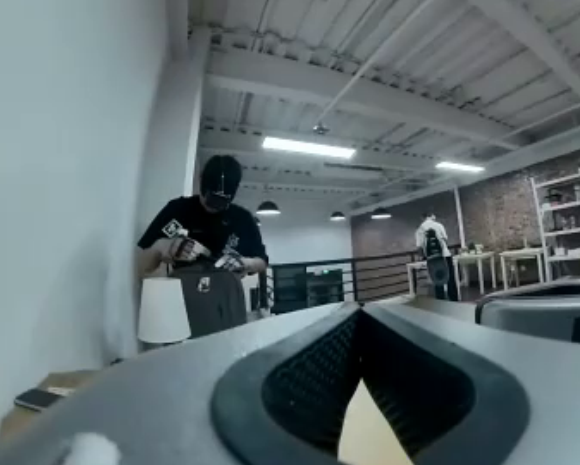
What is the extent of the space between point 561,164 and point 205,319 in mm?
5608

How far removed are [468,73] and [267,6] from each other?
226.4 cm

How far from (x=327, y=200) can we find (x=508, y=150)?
13.098ft

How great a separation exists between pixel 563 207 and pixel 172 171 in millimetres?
5286

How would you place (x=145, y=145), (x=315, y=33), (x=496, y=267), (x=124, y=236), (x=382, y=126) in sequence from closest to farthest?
1. (x=124, y=236)
2. (x=145, y=145)
3. (x=315, y=33)
4. (x=382, y=126)
5. (x=496, y=267)

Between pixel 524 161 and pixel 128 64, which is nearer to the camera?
pixel 128 64

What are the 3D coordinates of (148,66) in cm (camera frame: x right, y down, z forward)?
(-85.0, -88.4, 125.7)

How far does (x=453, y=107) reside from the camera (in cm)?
280.0

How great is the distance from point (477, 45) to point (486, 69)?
497 mm

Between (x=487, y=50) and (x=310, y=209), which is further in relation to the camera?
(x=310, y=209)

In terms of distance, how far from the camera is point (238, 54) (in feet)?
6.803

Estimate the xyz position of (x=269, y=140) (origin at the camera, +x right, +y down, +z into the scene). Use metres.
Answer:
(-0.260, -1.026, 2.848)

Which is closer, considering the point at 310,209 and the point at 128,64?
the point at 128,64

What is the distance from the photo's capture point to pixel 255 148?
4.113 m

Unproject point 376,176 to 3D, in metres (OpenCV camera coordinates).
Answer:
(1.609, -1.040, 4.631)

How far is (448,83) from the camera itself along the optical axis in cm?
233.6

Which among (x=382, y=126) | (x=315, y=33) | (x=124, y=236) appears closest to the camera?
(x=124, y=236)

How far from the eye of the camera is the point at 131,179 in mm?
1346

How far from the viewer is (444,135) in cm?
364.8

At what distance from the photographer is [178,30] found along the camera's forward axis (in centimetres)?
140.2

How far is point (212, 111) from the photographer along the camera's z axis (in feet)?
10.946

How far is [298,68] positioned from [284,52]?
0.201 metres

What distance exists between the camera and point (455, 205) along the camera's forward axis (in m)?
4.610
